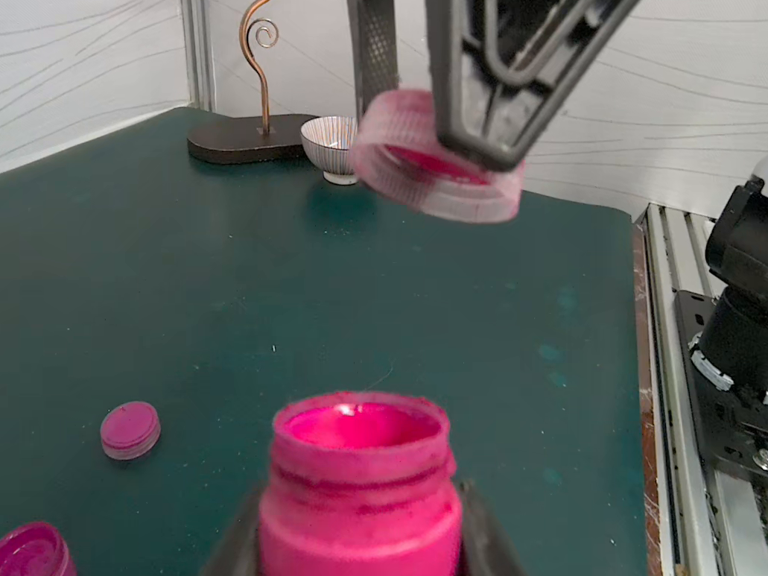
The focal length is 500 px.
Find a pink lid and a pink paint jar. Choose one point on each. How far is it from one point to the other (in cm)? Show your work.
Pink lid: pixel (131, 425), depth ≈ 31.1 cm
Pink paint jar: pixel (359, 512), depth ≈ 7.0 cm
Gap in the image plane ≈ 16.4 cm
Depth gap = 31.1 - 7.0 = 24.1 cm
Straight-line distance = √(gap in the image plane² + depth gap²) = √(16.4² + 24.1²) = 29.2 cm
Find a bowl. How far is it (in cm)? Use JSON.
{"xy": [319, 133], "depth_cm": 66.2}
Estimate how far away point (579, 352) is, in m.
0.41
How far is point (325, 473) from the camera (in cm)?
7.0
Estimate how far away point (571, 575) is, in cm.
26.7
